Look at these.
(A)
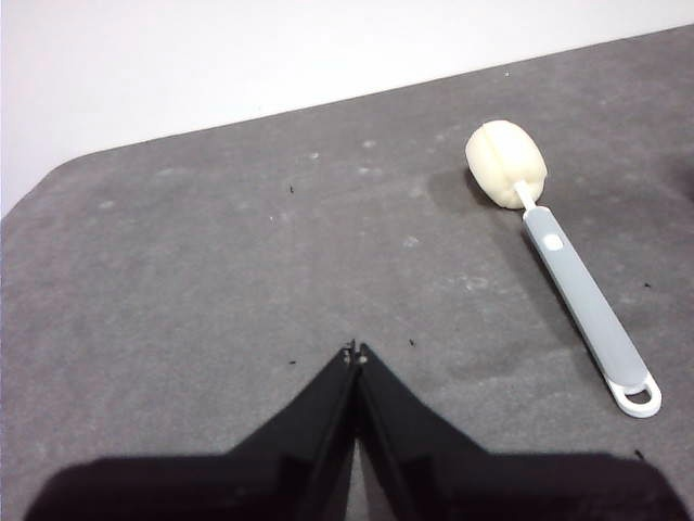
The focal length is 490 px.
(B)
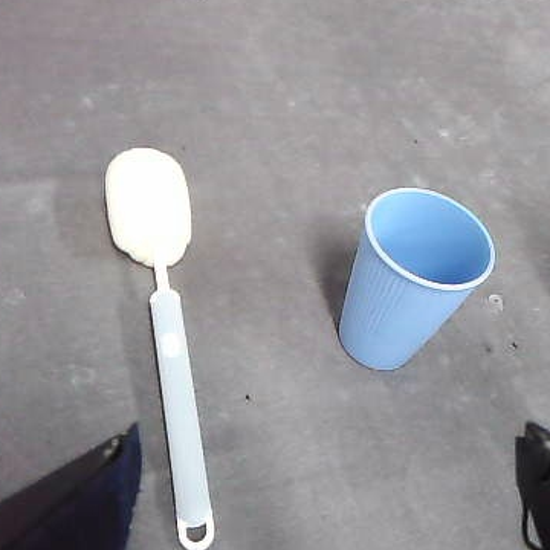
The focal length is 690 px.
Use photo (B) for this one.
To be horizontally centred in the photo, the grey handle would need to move right.
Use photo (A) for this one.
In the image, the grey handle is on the right.
